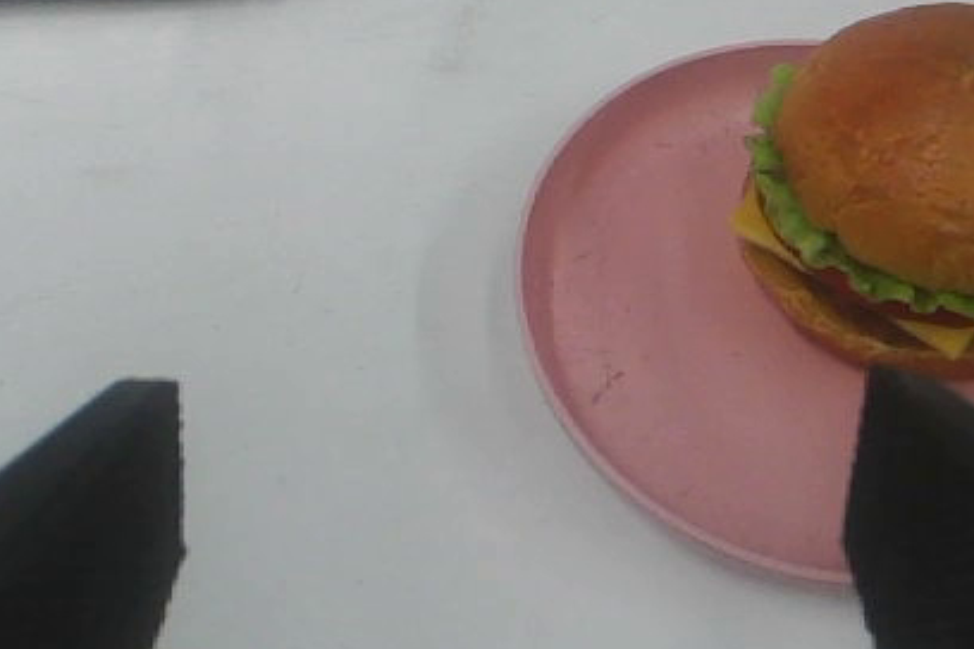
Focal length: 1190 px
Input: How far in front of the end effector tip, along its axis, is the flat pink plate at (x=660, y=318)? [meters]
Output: Roughly 0.267 m ahead of the tips.
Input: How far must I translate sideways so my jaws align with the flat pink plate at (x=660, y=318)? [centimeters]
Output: Approximately 5.6 cm to the right.
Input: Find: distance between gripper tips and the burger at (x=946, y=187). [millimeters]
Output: roughly 248 mm
